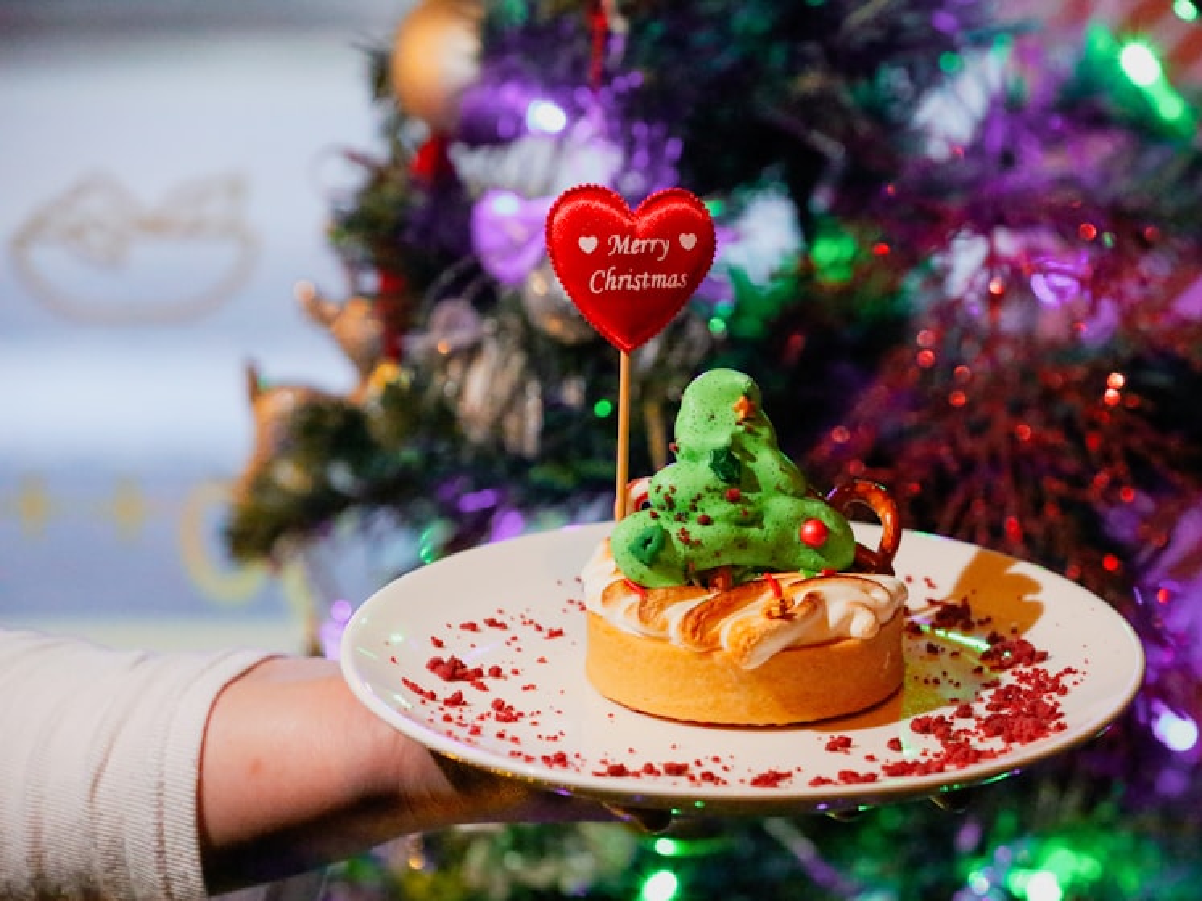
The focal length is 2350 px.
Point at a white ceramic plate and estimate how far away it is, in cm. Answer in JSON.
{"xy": [734, 761], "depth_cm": 57.8}
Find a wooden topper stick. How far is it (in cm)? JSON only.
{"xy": [623, 438], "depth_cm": 61.6}
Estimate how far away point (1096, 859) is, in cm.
88.5
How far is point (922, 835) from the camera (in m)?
0.912
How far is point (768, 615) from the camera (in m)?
0.604
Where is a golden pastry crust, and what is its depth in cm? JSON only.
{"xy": [747, 686], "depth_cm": 60.2}
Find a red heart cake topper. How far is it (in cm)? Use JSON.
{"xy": [629, 258], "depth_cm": 62.1}
